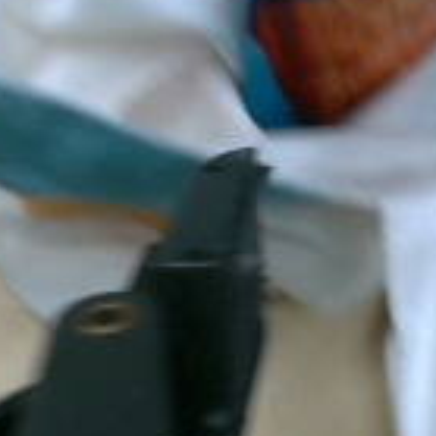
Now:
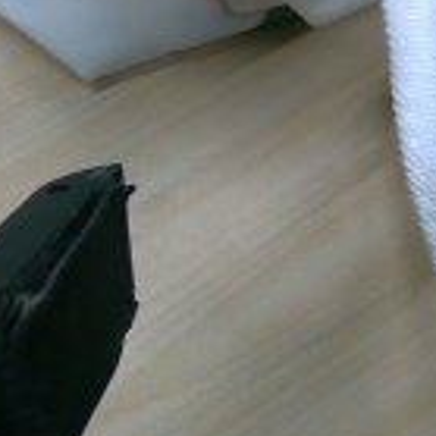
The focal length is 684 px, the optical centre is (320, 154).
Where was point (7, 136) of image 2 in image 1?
out of view
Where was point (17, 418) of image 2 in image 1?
on the gripper
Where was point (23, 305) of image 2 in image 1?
on the gripper
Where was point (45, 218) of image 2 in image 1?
on the gripper
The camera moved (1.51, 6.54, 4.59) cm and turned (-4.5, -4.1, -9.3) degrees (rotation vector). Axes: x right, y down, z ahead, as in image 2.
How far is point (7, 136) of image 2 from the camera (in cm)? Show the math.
In image 1: out of view, so can't triangulate
Estimated depth ≈ 17.7 cm
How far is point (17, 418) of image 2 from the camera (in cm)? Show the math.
In image 1: it moves with the camera, so can't triangulate
Estimated depth ≈ 6.7 cm
